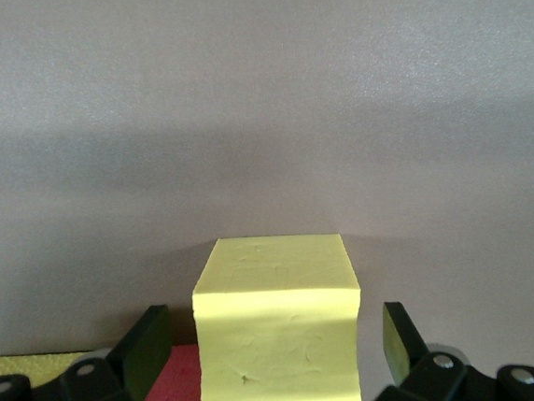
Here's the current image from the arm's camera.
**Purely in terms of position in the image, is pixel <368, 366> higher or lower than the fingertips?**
Lower.

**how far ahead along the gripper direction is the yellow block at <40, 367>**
2.3cm.

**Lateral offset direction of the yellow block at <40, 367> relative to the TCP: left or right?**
Left.

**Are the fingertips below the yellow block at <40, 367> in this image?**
No.

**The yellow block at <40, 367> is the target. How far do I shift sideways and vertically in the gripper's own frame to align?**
Left 12.7cm, down 4.4cm.

